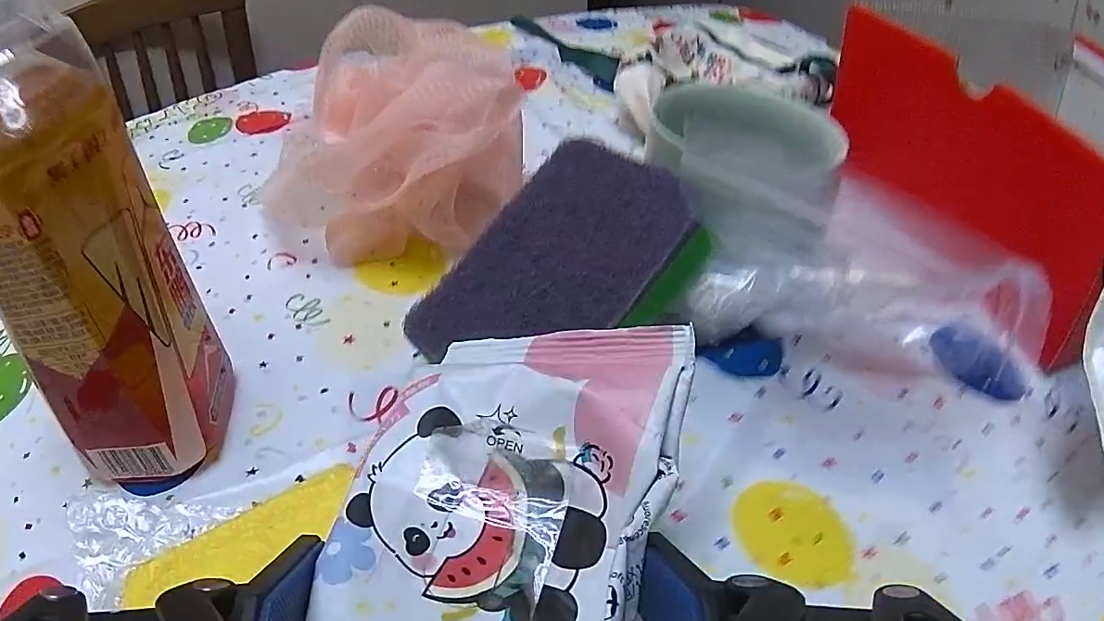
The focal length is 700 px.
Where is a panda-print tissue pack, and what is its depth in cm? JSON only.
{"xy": [478, 569], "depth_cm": 12.2}
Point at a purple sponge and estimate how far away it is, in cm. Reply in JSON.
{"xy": [597, 243], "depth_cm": 23.4}
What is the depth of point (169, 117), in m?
0.483
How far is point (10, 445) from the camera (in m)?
0.254
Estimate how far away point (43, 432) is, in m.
0.259
